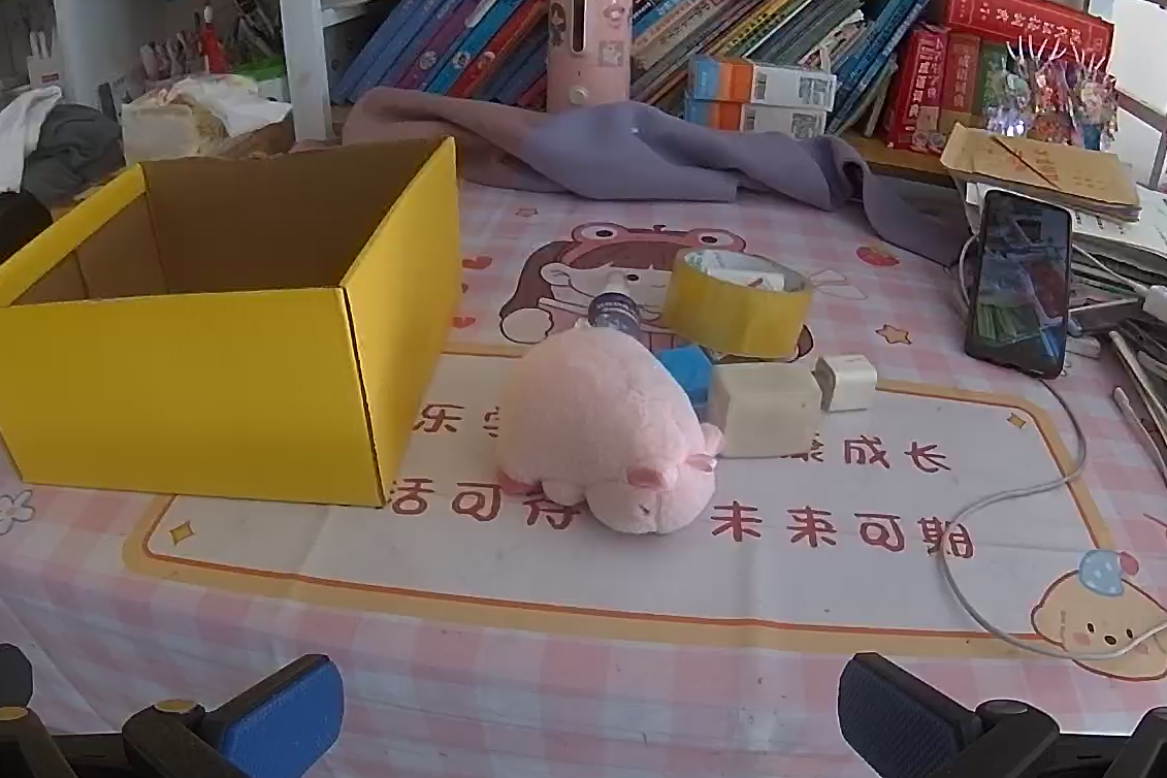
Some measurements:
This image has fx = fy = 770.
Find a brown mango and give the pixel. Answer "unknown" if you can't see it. unknown
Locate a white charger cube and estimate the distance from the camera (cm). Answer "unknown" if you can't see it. x=846, y=383, 42 cm
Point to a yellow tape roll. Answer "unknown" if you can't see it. x=738, y=302
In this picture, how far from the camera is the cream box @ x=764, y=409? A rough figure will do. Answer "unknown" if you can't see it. It's roughly 38 cm from the lens.
